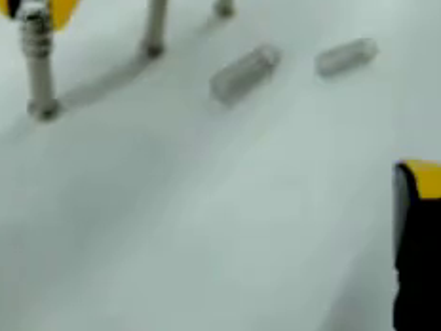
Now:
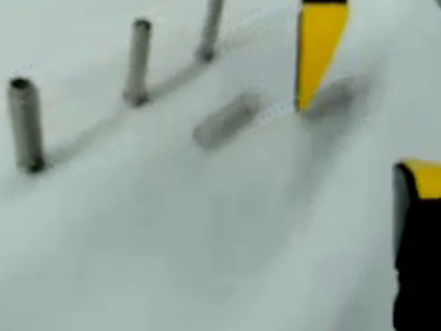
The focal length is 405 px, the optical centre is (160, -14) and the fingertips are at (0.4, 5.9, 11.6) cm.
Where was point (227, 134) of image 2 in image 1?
[244, 90]
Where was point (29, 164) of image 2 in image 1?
[41, 108]
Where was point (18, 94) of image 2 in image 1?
[32, 31]
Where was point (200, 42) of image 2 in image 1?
out of view
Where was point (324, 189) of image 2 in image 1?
[342, 152]
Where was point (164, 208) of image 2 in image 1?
[180, 162]
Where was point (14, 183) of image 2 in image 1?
[24, 130]
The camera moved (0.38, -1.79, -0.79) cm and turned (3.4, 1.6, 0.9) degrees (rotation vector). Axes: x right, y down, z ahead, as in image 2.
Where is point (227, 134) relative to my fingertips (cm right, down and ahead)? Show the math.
In image 1: (244, 90)
Lens distortion: too large to triangulate
Depth ≈ 23.5 cm
Right of the camera ≈ 4.1 cm
Down from the camera ≈ 9.1 cm
From the fingertips = (right, down, depth) - fingertips = (4.1, 9.1, 23.5) - (0.4, 5.9, 11.6) = (3.7, 3.2, 11.9) cm
Between the fingers? no
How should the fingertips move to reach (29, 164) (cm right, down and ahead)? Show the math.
In image 1: (41, 108)
Lens distortion: too large to triangulate
Depth ≈ 18.8 cm
Right of the camera ≈ -6.8 cm
Down from the camera ≈ 9.2 cm
From the fingertips = (right, down, depth) - fingertips = (-6.8, 9.2, 18.8) - (0.4, 5.9, 11.6) = (-7.2, 3.3, 7.2) cm
Between the fingers? no
